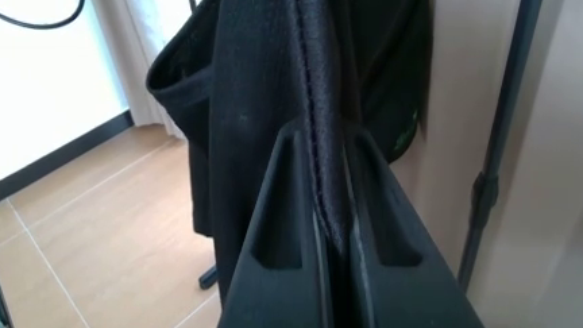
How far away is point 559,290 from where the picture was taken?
3.083 feet

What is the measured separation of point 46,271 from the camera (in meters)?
1.569

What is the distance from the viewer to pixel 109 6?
175.1 centimetres

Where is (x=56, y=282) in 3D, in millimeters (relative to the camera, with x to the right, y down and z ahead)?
(-827, 418, 1530)

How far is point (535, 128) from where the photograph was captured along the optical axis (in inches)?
30.50

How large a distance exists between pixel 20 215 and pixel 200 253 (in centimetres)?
84.3

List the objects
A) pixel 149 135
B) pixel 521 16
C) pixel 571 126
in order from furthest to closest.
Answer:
pixel 149 135 > pixel 571 126 > pixel 521 16

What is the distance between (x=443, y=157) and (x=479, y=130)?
0.123 metres

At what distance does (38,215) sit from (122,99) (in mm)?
665

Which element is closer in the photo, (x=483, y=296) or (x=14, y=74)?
(x=483, y=296)

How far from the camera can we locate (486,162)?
1.946ft

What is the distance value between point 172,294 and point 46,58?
1.142m

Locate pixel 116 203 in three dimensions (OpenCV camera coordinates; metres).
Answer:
(-0.714, 0.160, 1.784)

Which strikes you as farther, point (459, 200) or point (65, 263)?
point (65, 263)

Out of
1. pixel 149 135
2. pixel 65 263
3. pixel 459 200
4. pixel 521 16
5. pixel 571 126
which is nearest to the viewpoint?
pixel 521 16

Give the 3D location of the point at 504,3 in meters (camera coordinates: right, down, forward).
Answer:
(0.354, -0.267, 0.709)

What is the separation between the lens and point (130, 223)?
1695 mm

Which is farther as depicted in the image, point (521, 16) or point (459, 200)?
point (459, 200)

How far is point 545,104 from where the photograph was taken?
73.8 centimetres

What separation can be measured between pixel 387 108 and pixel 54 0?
1.541 meters

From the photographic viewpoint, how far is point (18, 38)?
66.78 inches

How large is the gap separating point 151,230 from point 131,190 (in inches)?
10.21

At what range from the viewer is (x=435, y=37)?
32.51 inches
